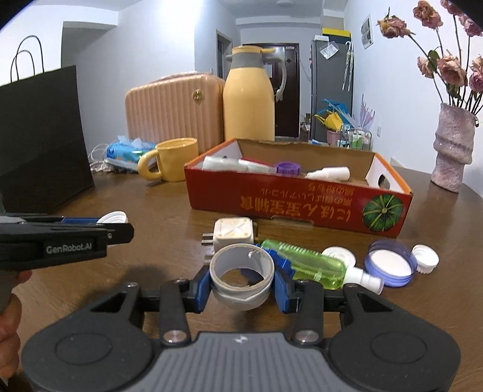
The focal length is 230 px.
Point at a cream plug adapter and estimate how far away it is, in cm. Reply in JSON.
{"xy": [233, 233], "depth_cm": 23.7}
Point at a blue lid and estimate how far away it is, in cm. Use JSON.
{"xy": [389, 267], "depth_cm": 21.5}
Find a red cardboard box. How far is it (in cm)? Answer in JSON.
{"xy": [301, 204], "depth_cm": 28.8}
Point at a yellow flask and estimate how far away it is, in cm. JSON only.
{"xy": [249, 96], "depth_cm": 49.4}
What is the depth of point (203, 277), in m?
0.115
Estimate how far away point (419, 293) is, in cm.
17.8
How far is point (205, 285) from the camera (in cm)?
11.1
